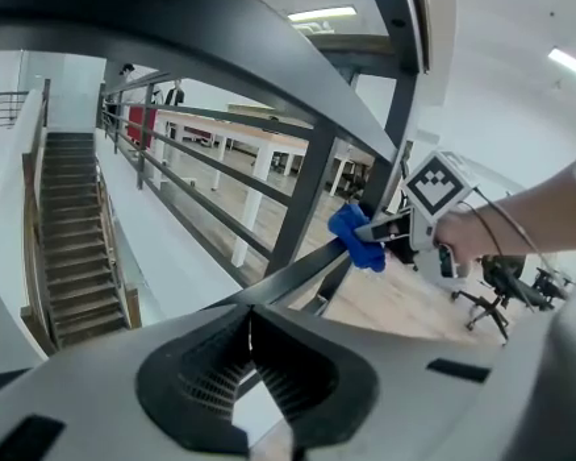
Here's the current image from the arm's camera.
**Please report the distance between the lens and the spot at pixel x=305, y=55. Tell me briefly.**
Depth: 14 cm.

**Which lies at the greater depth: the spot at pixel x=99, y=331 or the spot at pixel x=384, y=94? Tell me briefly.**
Farther: the spot at pixel x=384, y=94

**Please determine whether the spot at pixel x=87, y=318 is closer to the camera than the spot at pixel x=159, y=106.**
No.

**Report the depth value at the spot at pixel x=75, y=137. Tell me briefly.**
Roughly 268 cm.

